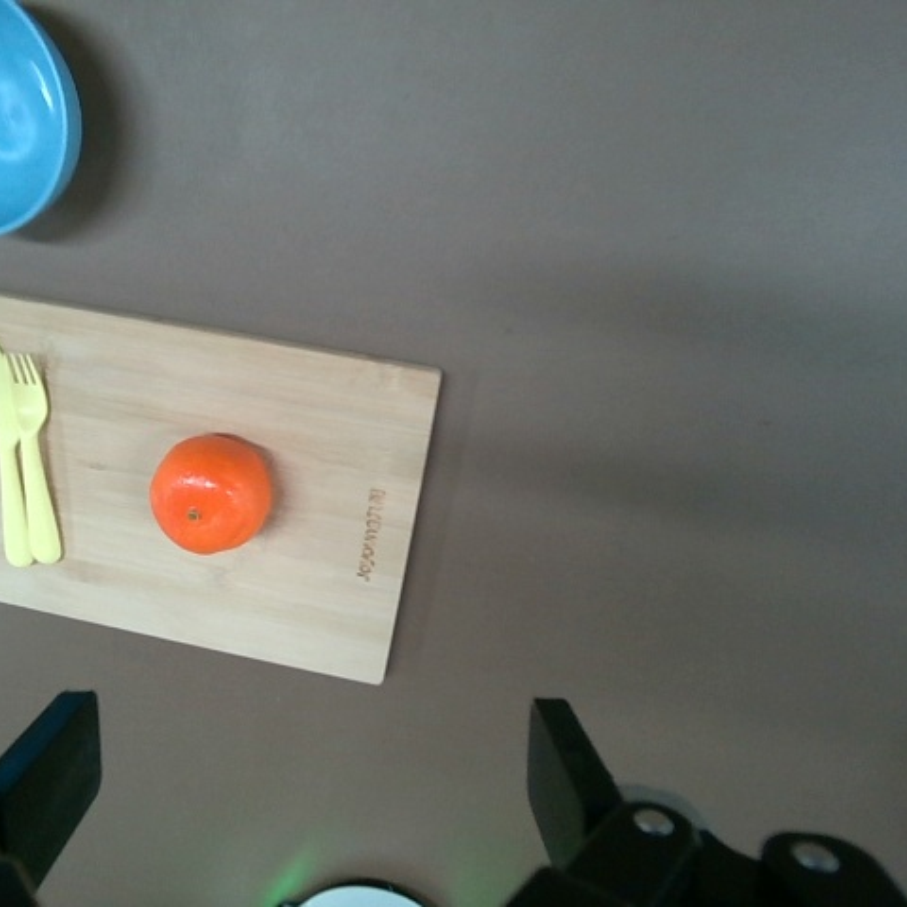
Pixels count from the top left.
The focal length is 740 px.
Q1. If you subtract the horizontal image position of the orange @ [210, 490] from that of the pale yellow utensil @ [29, 395], measured from the left edge, is the result positive?
A1. no

Q2. Which side of the cutting board @ [307, 596] would you tap to send it away from the middle of the picture, right or left?
A2. right

Q3. To stack the orange @ [210, 490] on top of the pale yellow utensil @ [29, 395], which way across the picture must the orange @ [210, 490] be moved, left or right?
A3. left

